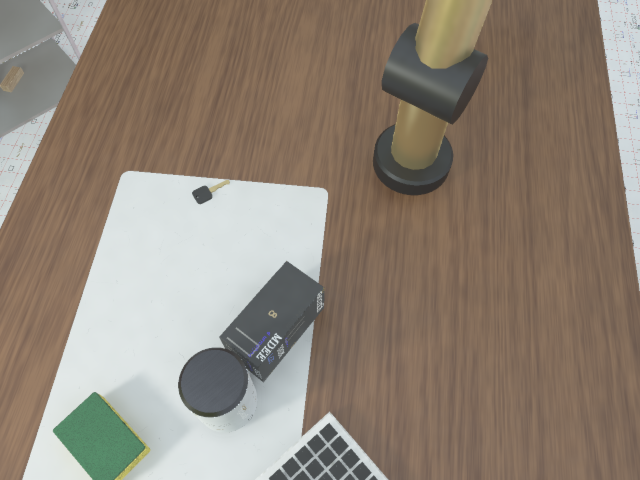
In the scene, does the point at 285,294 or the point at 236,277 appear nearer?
the point at 285,294

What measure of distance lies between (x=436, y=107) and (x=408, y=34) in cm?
9.1

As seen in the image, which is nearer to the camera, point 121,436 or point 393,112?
point 121,436

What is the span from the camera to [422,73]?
640 mm

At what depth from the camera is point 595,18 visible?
99.7cm

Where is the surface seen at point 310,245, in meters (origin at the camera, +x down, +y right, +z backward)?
(0.008, -0.013, -0.778)

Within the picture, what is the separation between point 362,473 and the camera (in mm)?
624

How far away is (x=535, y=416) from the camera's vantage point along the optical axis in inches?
26.41

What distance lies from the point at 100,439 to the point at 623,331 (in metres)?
0.666

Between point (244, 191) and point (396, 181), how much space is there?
0.225 m

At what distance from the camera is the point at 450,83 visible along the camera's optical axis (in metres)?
0.629

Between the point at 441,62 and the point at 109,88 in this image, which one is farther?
the point at 109,88

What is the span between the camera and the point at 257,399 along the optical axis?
67.8cm

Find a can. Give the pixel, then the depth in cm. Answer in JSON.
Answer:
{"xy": [218, 389], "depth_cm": 57.5}

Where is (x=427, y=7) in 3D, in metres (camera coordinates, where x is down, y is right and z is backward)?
(-0.254, 0.118, -0.601)

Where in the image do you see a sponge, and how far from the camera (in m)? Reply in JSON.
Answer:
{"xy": [101, 439], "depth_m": 0.629}

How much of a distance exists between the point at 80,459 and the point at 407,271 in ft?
1.519

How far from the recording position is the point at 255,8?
3.293 feet

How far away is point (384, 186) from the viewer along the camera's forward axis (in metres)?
0.825
